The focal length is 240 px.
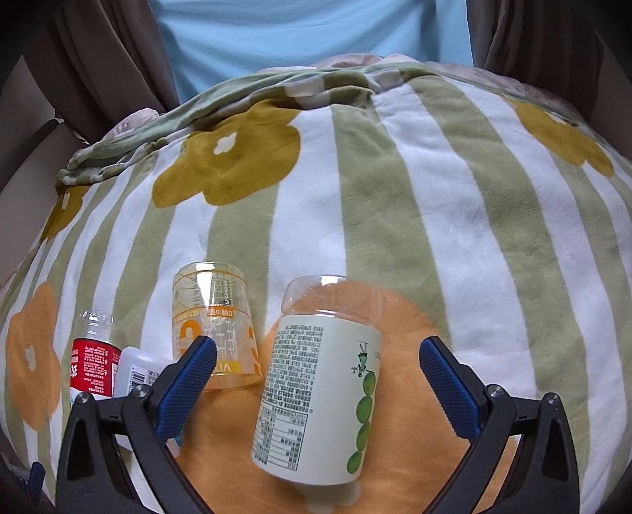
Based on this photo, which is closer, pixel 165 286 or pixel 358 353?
pixel 358 353

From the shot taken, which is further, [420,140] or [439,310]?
[420,140]

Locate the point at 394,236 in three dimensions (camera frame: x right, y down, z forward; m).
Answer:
(0.065, -0.029, 0.196)

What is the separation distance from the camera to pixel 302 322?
11.8 cm

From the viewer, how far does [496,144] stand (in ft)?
0.64

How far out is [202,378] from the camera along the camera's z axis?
9.1cm

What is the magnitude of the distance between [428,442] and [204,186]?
0.35m

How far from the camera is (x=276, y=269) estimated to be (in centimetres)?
20.3

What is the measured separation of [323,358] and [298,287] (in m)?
0.09

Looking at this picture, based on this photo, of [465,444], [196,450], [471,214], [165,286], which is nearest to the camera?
[465,444]

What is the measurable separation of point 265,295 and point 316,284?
0.04 m

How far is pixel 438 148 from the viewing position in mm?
223

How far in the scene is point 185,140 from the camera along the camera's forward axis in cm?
35.6

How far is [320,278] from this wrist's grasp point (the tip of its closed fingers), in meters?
0.07

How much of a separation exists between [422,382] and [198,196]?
30.8cm

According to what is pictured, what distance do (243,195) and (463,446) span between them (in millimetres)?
305

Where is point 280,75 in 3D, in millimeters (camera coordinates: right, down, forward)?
(-64, -345, 325)

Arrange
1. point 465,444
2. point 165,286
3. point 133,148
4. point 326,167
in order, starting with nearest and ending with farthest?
point 465,444
point 165,286
point 326,167
point 133,148

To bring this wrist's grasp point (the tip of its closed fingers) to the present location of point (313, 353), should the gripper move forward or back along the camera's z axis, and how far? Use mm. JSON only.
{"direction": "back", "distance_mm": 19}

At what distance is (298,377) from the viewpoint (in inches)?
4.19

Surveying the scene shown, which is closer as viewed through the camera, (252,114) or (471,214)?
(471,214)

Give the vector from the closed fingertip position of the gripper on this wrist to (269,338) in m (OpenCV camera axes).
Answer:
(-0.036, 0.015, 0.047)

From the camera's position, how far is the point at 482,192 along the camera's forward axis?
0.19 m

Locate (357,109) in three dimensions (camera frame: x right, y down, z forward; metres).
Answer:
(0.058, -0.229, 0.289)

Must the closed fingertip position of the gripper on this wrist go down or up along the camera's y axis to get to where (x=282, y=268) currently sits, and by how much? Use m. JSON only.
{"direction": "up", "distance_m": 0.038}

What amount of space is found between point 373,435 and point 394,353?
2.27 inches

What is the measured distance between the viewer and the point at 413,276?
0.17m
